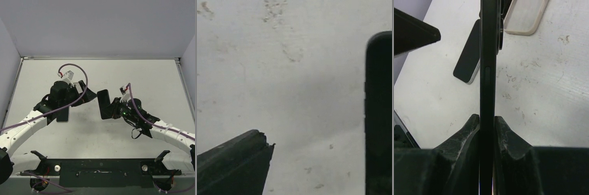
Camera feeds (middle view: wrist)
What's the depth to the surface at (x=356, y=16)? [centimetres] 40.8
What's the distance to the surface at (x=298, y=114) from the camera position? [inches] 14.3
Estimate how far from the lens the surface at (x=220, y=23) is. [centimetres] 32.6
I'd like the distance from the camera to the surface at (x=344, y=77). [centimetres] 39.6
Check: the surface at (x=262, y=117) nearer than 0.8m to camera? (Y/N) Y
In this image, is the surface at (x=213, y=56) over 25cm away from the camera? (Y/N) Y
